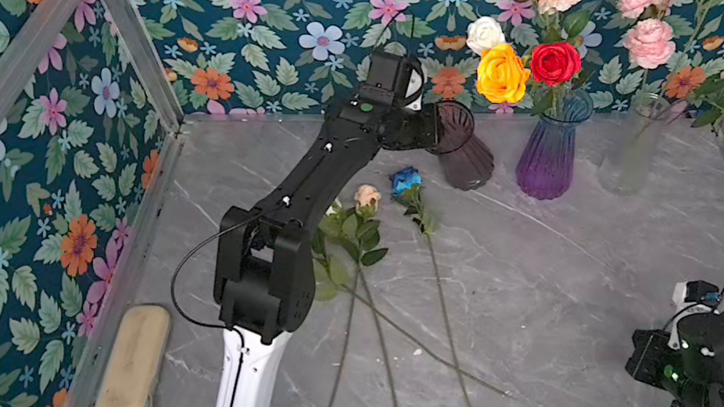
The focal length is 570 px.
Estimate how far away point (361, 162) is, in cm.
71.2
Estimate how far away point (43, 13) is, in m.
0.828
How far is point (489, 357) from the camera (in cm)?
90.0
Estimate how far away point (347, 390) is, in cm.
87.1
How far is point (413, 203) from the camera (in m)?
1.057
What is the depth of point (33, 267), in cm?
83.9
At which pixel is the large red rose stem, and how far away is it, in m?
(556, 64), 0.694 m
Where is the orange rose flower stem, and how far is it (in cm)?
(502, 76), 70.0 cm
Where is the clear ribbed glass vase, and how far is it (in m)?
(639, 150), 1.027 m
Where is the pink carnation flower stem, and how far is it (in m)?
(650, 37), 0.874 m
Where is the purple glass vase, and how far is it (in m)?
(546, 164), 1.020 m
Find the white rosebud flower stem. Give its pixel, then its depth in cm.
(483, 32), 74.5 cm
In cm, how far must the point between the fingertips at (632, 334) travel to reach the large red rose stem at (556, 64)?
41.2
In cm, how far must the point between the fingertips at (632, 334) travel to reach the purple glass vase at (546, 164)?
32.6
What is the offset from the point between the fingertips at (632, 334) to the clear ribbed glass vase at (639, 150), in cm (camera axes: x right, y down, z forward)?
8.7, -27.3, 20.3
